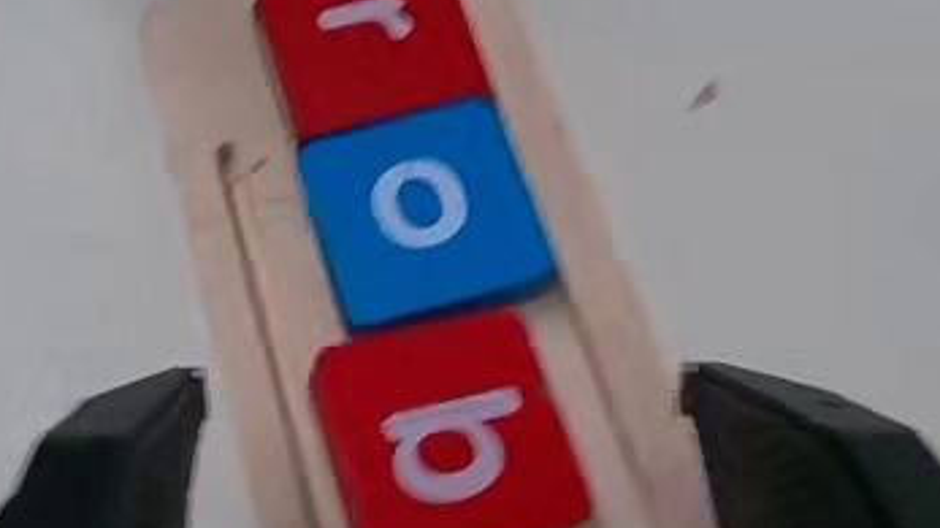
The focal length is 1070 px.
What is the 3D position of the red square tile relative to the camera, given as x, y, z in inches with axes x forward, y right, z up? -> (5.8, 0.6, -0.8)
